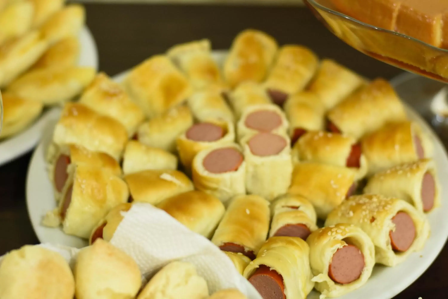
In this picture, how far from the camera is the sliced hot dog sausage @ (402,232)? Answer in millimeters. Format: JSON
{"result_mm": 409}

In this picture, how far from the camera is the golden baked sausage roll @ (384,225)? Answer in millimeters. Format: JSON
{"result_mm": 402}

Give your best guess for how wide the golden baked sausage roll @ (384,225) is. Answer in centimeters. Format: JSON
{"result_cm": 3.5}

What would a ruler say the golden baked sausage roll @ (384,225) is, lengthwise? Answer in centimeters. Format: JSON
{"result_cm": 5.1}

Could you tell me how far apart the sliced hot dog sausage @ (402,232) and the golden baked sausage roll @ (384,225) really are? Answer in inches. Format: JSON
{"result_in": 0.6}

